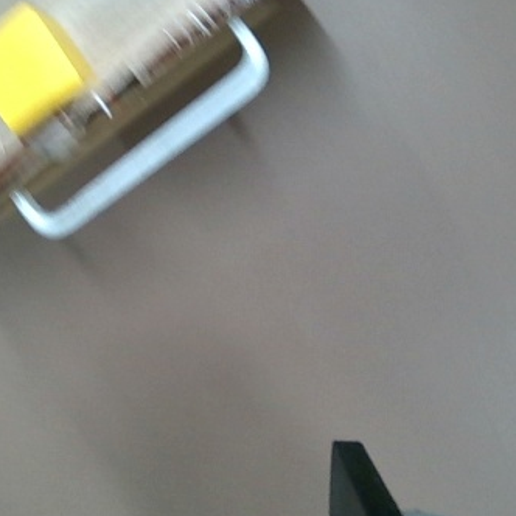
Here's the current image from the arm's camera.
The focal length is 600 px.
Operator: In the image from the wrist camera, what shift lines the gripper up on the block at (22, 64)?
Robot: Translate 3.2 inches left and 5.2 inches up.
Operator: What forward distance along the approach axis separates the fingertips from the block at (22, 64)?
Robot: Roughly 6.7 inches ahead of the tips.
